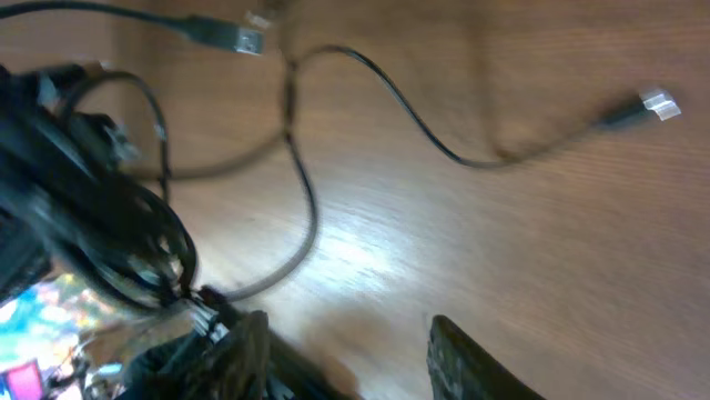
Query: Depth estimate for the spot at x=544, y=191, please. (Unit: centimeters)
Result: About 18.6 centimeters.
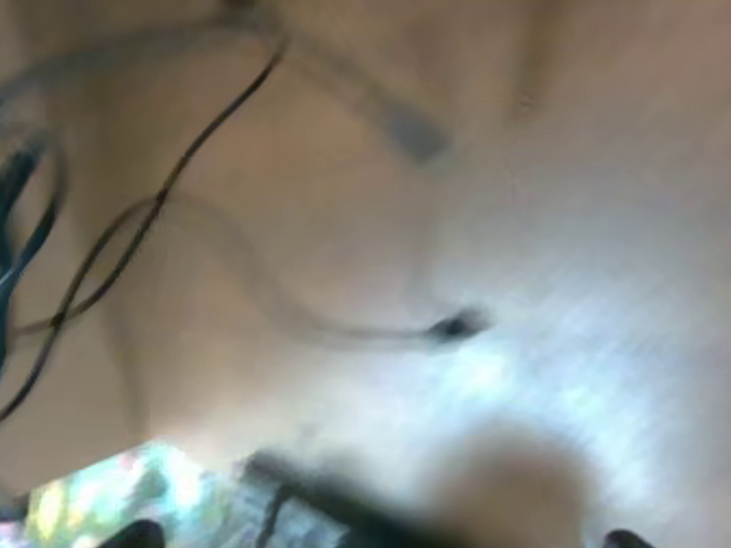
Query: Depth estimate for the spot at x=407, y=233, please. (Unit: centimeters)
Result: About 35.5 centimeters.
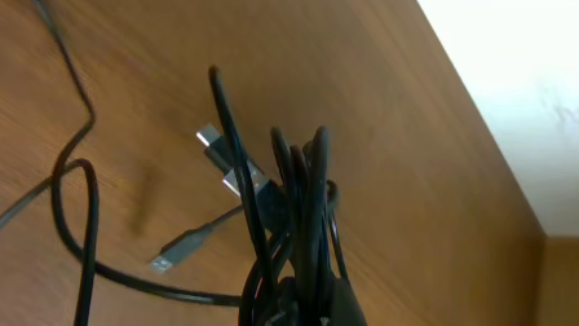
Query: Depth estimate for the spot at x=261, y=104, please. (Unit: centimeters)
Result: About 39.6 centimeters.
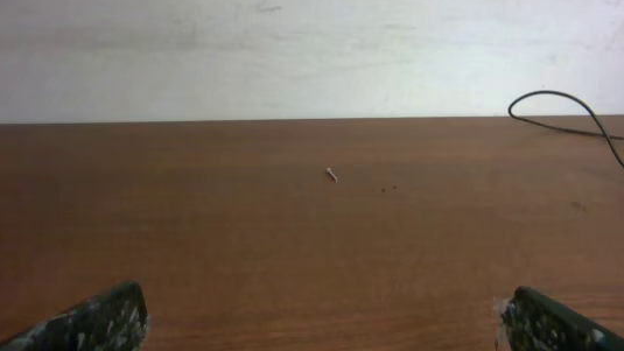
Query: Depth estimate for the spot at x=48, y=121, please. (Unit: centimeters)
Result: About 62.3 centimeters.
